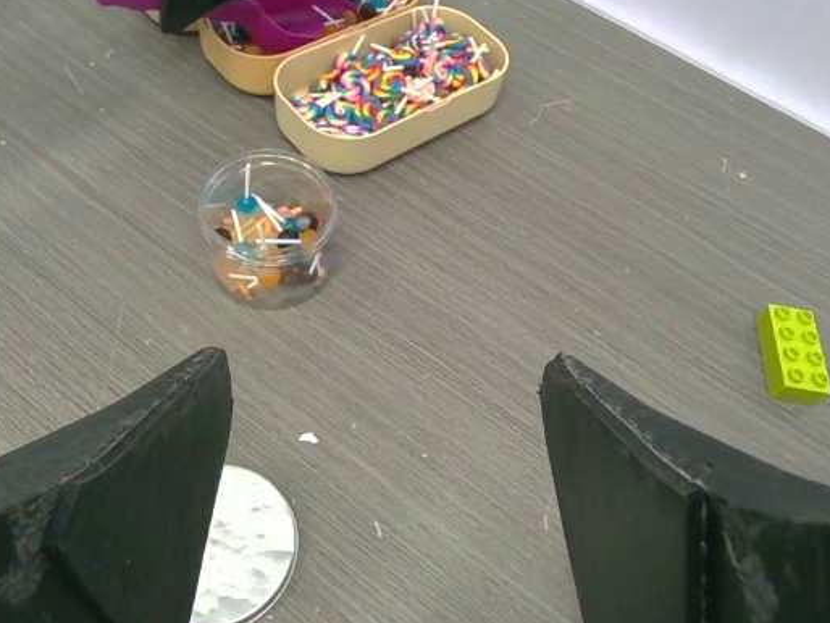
> tcp to the yellow-green brick at [790, 336] along the approach axis, how far
Use mm. Just the number.
188
> Should the jaws be shifted right to match up with the yellow-green brick at [790, 336]?
Yes
